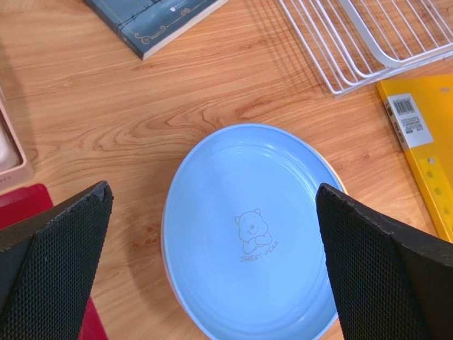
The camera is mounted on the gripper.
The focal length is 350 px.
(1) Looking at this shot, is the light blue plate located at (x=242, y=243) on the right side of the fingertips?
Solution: Yes
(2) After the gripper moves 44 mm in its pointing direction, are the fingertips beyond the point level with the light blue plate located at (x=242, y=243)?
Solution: No
